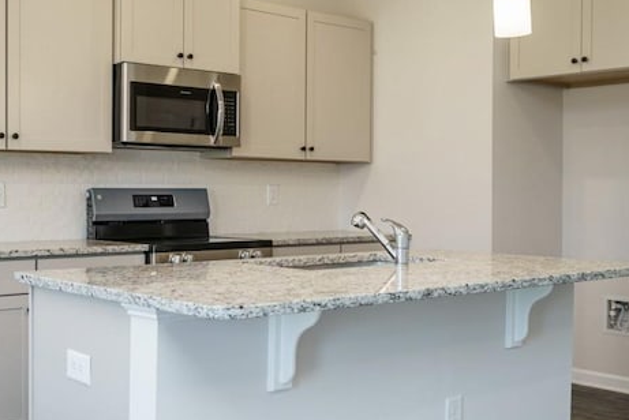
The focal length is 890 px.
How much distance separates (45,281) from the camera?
237 centimetres

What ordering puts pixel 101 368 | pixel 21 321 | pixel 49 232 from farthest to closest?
pixel 49 232
pixel 21 321
pixel 101 368

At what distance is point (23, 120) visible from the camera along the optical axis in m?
3.90

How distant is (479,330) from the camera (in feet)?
9.67

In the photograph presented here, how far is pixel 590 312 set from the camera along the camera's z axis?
206 inches

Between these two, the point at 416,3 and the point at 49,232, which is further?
the point at 416,3

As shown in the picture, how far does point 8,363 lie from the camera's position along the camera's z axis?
11.8 feet

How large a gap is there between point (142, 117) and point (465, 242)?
6.30 feet

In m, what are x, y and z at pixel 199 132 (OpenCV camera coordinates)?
(-0.58, -0.39, 4.49)

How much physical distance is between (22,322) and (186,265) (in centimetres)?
122

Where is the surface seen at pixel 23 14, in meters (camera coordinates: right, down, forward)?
(-1.29, -0.87, 3.89)

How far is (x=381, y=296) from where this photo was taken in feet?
6.90

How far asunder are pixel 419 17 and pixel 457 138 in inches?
30.3

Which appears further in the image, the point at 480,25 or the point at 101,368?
the point at 480,25

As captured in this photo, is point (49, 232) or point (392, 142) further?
point (392, 142)

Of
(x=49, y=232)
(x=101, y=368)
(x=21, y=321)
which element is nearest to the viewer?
(x=101, y=368)

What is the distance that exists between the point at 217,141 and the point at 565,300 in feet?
6.59

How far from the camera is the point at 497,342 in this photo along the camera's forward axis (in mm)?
3015

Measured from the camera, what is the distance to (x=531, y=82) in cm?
503

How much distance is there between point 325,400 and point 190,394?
0.49 m

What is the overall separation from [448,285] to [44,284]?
42.6 inches

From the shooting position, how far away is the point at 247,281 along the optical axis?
226 centimetres

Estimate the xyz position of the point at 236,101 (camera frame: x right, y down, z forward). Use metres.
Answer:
(-0.41, -0.57, 4.61)
